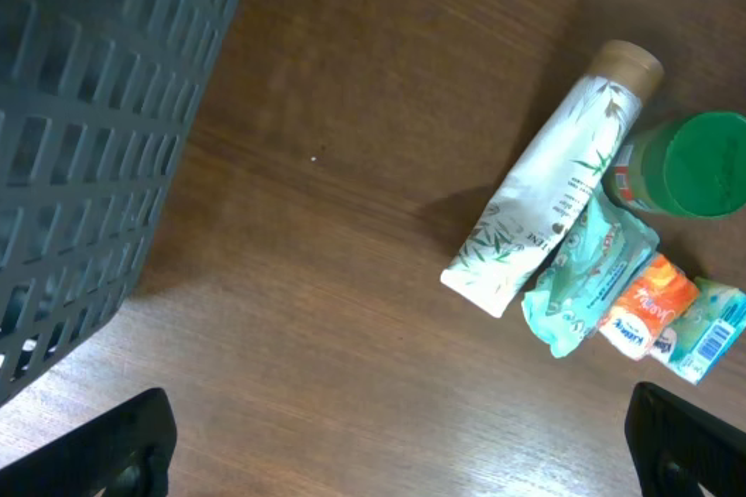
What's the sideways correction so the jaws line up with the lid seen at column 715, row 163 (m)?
Right: 0.193 m.
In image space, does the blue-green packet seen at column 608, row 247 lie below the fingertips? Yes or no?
No.
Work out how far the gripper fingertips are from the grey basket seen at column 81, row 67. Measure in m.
0.177 m.
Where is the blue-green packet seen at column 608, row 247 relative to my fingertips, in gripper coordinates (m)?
Right: 0.147 m; down: 0.072 m; forward: 0.226 m.
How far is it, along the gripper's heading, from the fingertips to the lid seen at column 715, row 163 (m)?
0.205 m.
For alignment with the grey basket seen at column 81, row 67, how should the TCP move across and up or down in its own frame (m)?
Left: 0.122 m; up: 0.059 m.
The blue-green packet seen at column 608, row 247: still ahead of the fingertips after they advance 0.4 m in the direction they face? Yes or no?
No.
